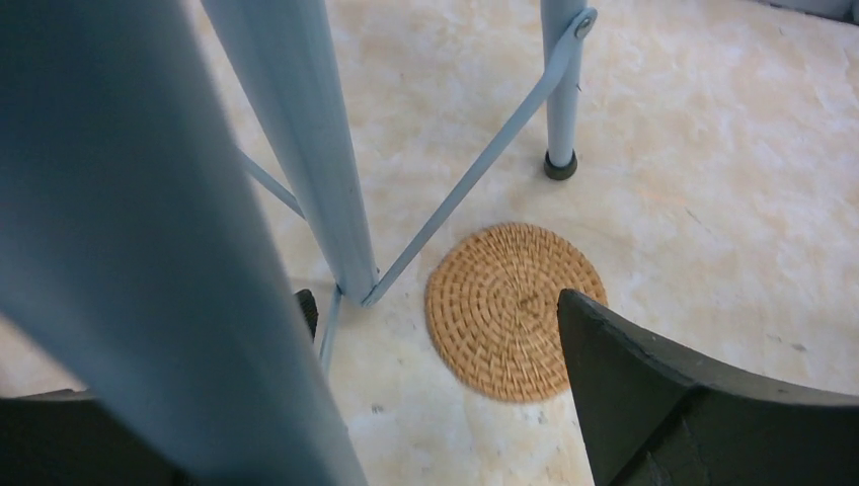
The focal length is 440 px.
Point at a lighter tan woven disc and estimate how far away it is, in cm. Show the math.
Location: (499, 278)
Opposite edges: (474, 387), (545, 229)
Apparent size = sqrt((545 - 474)^2 + (387 - 229)^2) = 173 px
Actual size ≈ 9.9 cm
Distance = focal length * actual size / apparent size = 440 * 9.9 / 173 = 25.2 cm
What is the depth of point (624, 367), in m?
0.096
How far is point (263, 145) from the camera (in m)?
0.276
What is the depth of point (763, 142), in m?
0.299
